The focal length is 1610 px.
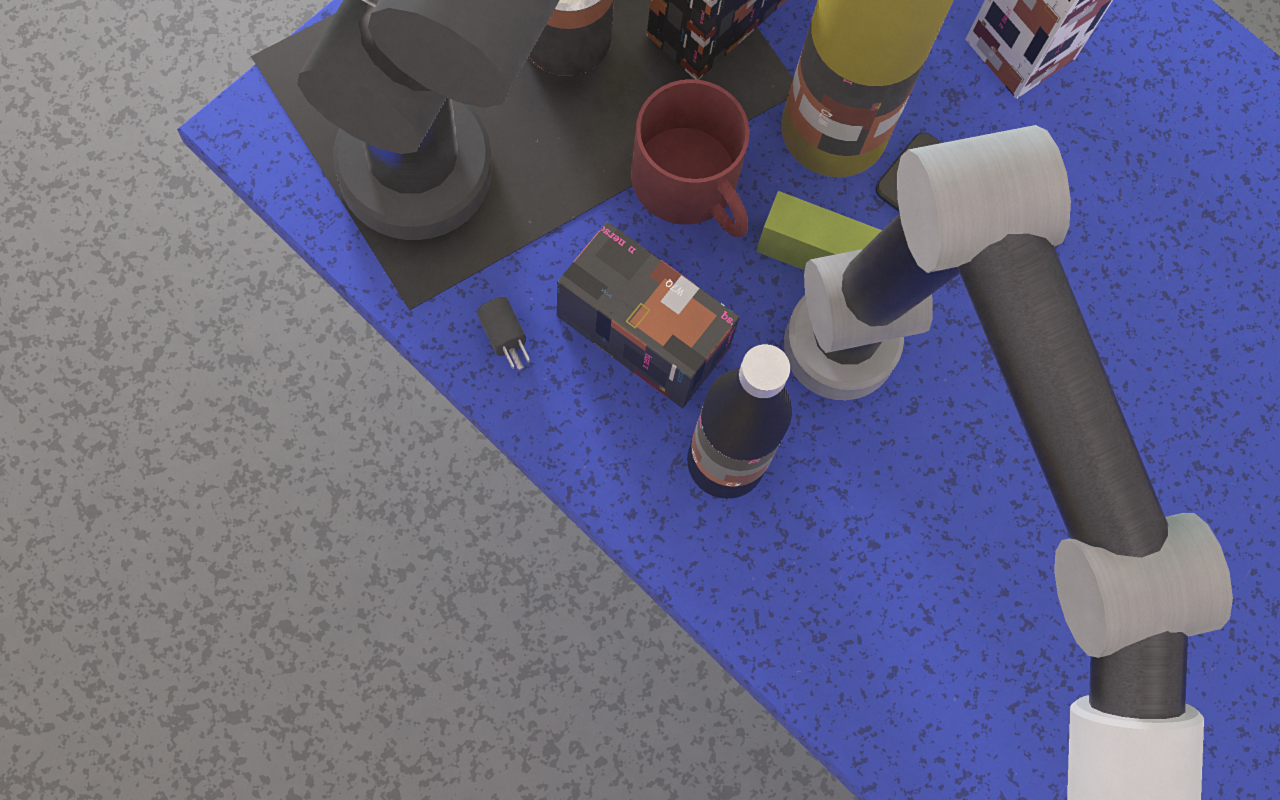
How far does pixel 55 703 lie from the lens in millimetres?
1796

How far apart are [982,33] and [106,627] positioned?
1.163 meters

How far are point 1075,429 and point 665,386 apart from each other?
0.409m

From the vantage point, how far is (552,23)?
4.021ft

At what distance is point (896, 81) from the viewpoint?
114.6 centimetres

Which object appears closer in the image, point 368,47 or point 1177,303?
point 368,47

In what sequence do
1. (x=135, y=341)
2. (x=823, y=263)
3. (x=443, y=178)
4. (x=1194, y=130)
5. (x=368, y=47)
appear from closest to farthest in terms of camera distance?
(x=368, y=47) < (x=823, y=263) < (x=443, y=178) < (x=1194, y=130) < (x=135, y=341)

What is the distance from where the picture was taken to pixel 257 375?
6.293ft

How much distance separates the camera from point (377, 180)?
4.048 ft

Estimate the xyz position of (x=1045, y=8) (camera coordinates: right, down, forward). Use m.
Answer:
(0.306, -0.295, 1.214)

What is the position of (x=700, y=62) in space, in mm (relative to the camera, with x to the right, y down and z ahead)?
(48, -269, 1281)

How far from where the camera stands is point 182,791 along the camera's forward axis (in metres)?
1.777

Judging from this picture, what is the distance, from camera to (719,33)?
1263 millimetres

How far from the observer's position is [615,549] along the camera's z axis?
1199 millimetres

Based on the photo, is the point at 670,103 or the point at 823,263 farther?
the point at 670,103

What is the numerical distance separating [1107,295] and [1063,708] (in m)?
0.330

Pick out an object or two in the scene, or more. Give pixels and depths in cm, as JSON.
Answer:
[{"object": "block", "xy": [809, 232], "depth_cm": 122.6}, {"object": "charger", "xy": [503, 329], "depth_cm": 120.9}]

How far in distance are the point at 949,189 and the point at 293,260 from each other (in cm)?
126.4
